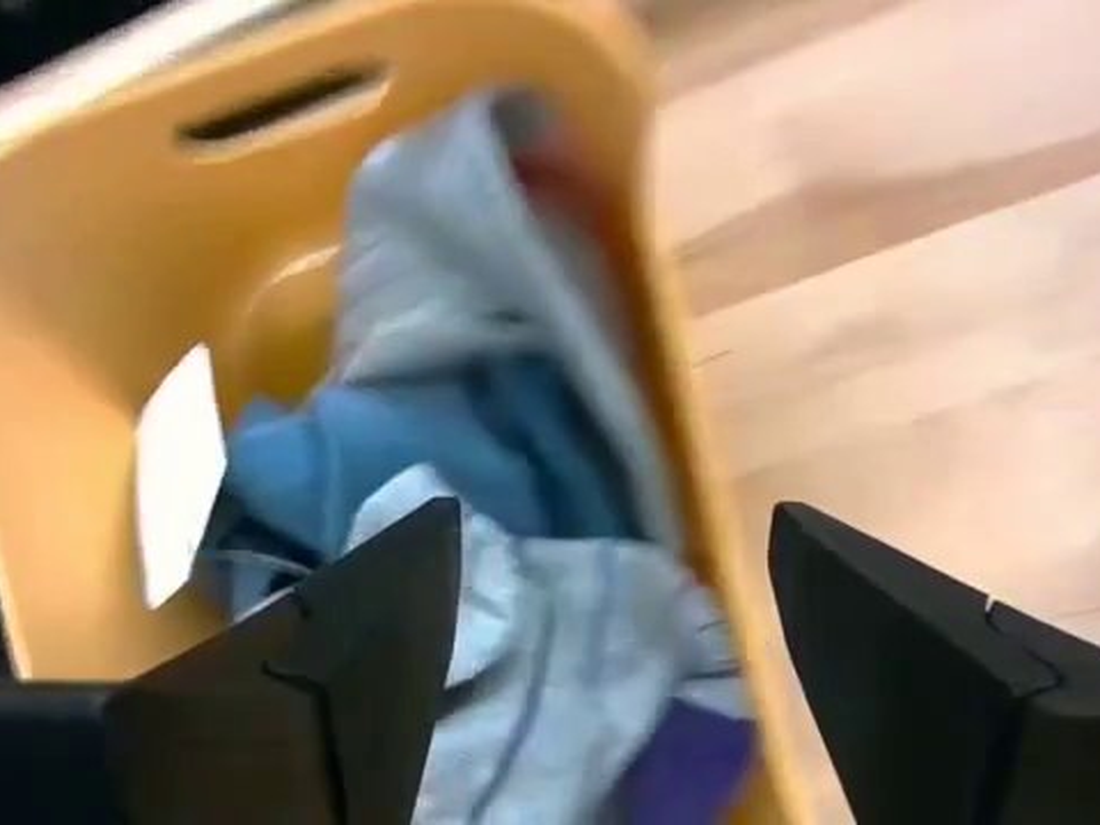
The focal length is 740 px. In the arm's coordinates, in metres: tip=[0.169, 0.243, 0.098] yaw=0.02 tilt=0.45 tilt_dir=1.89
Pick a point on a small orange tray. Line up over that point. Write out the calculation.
Small orange tray: at (65, 273)
Going straight down, the gripper lands at: (634, 523)
Offset right in the picture ≈ -0.133 m
Offset up in the picture ≈ 0.059 m
Picture right, in the arm's axes = (cos(yaw), sin(yaw)) = (cos(0.02), sin(0.02)) = (1.000, 0.020)
Picture up, in the arm's axes = (-sin(yaw), cos(yaw)) = (-0.020, 1.000)
Move = offset right · picture right + offset up · picture up = -0.133 · (1.000, 0.020) + 0.059 · (-0.020, 1.000) = (-0.134, 0.056) m
Goal = tip + move = (0.169, 0.243) + (-0.134, 0.056) = (0.035, 0.299) m
Length of the move = √((-0.134)² + 0.056²) = 0.145 m
Lined up already (within 0.02 m)? 0.145 ≥ 0.02, so no
